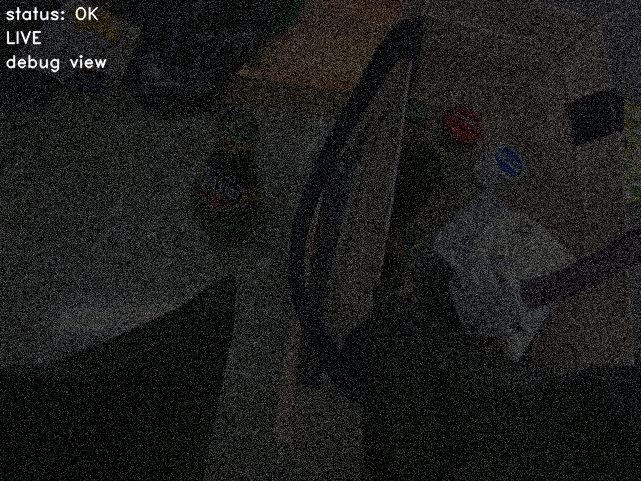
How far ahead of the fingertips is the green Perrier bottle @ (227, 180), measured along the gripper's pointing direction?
14.8 centimetres ahead.
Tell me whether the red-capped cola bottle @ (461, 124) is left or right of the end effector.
From what I can see, right.
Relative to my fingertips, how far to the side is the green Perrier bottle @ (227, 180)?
About 6.7 centimetres to the left.
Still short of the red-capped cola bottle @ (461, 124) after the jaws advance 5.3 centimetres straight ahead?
yes
